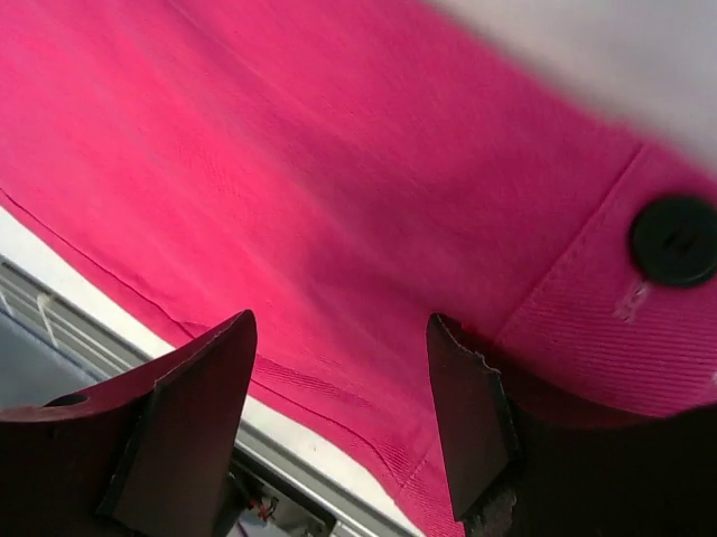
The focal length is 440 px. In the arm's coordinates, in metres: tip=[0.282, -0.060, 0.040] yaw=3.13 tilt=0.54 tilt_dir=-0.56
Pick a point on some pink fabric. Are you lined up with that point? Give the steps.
Pink fabric: pixel (332, 167)
Spot straight below the gripper: (365, 293)
Offset right in the image: about -0.015 m
Offset up in the image: about 0.046 m
Image right, in the arm's axes = (cos(yaw), sin(yaw)) = (cos(3.13), sin(3.13)) = (-1.000, 0.012)
Image up, in the arm's axes = (-sin(yaw), cos(yaw)) = (-0.012, -1.000)
Move = offset right * image right + offset up * image up = -0.015 * (-1.000, 0.012) + 0.046 * (-0.012, -1.000) = (0.014, -0.046) m
New position = tip + move = (0.282, -0.060) + (0.014, -0.046) = (0.296, -0.106) m
Length of the move = sqrt(0.014^2 + (-0.046)^2) = 0.048 m
Lined up (within 0.02 m)? 0.048 >= 0.02, so no
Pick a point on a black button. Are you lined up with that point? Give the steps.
Black button: pixel (673, 234)
Spot straight below the gripper: (365, 293)
Offset right in the image: about 0.081 m
Offset up in the image: about 0.049 m
Image right, in the arm's axes = (cos(yaw), sin(yaw)) = (cos(3.13), sin(3.13)) = (-1.000, 0.012)
Image up, in the arm's axes = (-sin(yaw), cos(yaw)) = (-0.012, -1.000)
Move = offset right * image right + offset up * image up = 0.081 * (-1.000, 0.012) + 0.049 * (-0.012, -1.000) = (-0.082, -0.048) m
New position = tip + move = (0.282, -0.060) + (-0.082, -0.048) = (0.200, -0.108) m
Length of the move = sqrt((-0.082)^2 + (-0.048)^2) = 0.095 m
Lined up (within 0.02 m)? 0.095 >= 0.02, so no
